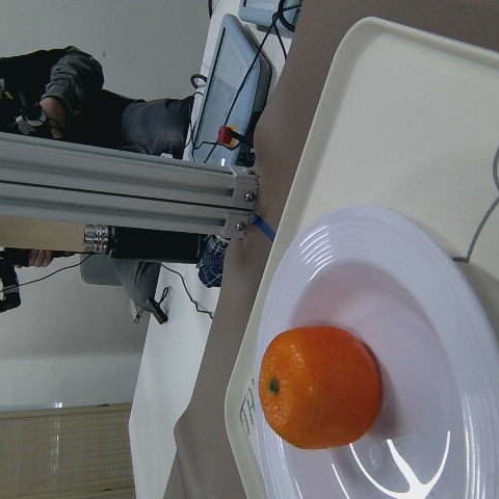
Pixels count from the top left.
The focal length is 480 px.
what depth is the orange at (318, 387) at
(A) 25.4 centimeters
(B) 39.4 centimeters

A

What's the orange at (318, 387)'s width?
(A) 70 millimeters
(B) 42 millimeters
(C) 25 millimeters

A

